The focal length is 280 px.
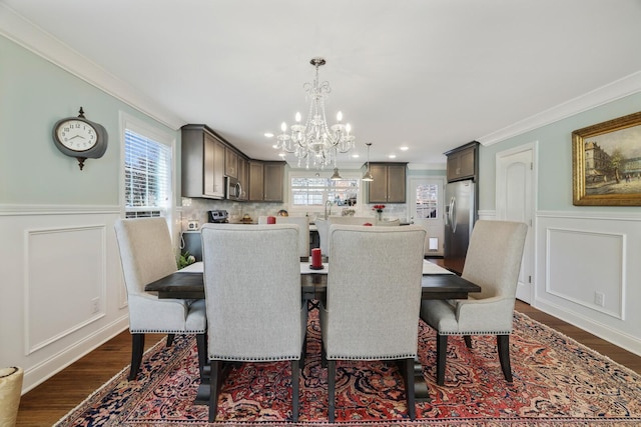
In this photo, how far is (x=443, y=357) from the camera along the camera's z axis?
1847 mm

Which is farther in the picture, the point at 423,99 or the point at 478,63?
the point at 423,99

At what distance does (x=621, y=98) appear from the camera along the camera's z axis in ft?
8.13

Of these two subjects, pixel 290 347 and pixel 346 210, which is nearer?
pixel 290 347

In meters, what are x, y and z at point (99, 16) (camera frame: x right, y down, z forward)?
(-1.27, -1.13, 1.63)

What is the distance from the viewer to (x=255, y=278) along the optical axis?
4.67 feet

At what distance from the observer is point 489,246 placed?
6.74ft

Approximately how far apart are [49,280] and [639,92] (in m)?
4.76

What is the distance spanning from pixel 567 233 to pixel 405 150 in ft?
9.27

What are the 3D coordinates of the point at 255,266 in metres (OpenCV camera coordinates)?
(-0.32, 0.26, 1.41)

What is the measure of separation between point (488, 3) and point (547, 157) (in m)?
2.48

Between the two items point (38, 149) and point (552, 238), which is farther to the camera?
point (552, 238)

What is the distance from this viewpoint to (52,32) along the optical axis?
71.3 inches

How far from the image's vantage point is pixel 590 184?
2.74m

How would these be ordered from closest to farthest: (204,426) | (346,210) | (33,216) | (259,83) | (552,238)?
(204,426) < (33,216) < (259,83) < (552,238) < (346,210)

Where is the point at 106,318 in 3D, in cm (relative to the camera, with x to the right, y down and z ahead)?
(-189, 93, 250)

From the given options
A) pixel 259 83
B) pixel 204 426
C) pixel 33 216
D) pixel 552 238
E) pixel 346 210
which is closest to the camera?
pixel 204 426

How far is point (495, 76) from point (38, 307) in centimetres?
376

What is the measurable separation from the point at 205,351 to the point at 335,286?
1015mm

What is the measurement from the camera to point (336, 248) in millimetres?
1399

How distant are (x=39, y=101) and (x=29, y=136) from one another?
0.26 metres

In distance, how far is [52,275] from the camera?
199cm

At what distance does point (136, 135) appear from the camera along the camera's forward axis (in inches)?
116
